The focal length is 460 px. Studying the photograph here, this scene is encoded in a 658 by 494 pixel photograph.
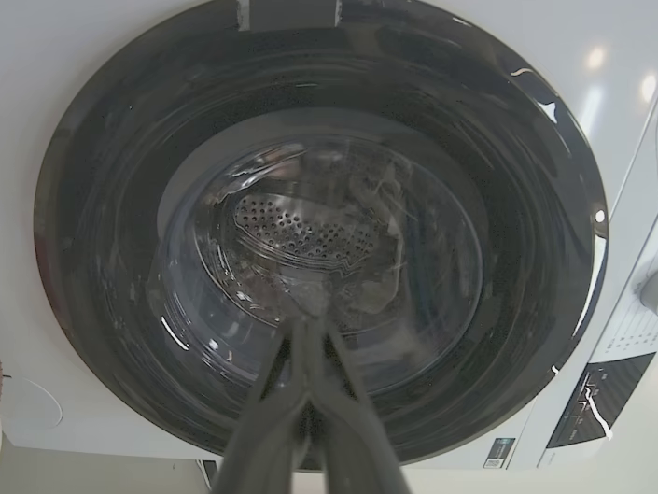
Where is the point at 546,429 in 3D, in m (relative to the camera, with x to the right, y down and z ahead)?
(0.256, 0.215, 0.530)

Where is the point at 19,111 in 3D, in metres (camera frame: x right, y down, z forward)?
(-0.237, -0.104, 0.332)

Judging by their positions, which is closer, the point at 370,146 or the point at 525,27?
the point at 525,27

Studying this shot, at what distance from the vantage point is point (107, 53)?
0.307 meters

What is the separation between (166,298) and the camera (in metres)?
0.419

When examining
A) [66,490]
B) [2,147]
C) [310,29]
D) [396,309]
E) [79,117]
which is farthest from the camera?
[66,490]

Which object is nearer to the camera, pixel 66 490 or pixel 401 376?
pixel 401 376

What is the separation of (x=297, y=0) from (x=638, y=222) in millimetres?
324

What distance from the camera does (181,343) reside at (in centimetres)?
44.1

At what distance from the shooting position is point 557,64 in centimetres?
30.3

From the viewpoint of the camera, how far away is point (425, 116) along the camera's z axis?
313 millimetres

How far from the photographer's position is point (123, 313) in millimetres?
405

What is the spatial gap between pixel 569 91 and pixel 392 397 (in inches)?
12.78

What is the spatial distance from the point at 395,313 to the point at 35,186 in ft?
1.151

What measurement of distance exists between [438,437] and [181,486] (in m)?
1.054

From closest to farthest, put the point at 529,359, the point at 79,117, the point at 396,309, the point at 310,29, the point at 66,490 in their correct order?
the point at 310,29
the point at 79,117
the point at 529,359
the point at 396,309
the point at 66,490

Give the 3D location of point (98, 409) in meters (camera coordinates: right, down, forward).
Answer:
(-0.286, 0.201, 0.536)

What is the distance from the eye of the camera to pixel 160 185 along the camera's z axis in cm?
34.9

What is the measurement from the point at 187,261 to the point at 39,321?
0.616 feet

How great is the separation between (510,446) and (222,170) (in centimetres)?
47.3

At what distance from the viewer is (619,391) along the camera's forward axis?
50.1cm

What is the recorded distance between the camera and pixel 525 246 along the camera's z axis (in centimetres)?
35.8

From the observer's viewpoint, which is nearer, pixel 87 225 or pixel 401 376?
pixel 87 225
